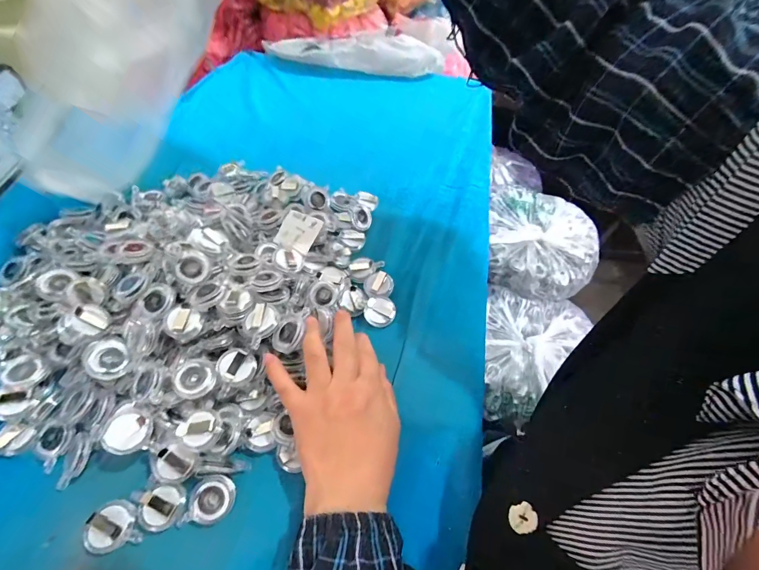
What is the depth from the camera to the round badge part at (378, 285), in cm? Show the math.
Edge pixels: (363, 283), (394, 283)
Real size across the line of sight ≈ 3.3 cm
Size in pixels = 394 - 363 = 31 px
Focal length ≈ 340 px
Distance = focal length × real size / size in pixels = 340 × 3.3 / 31 = 36.2 cm
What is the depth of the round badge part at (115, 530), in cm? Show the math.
Edge pixels: (82, 536), (141, 536)
Real size across the line of sight ≈ 4.3 cm
Size in pixels = 141 - 82 = 59 px
Distance = focal length × real size / size in pixels = 340 × 4.3 / 59 = 24.8 cm
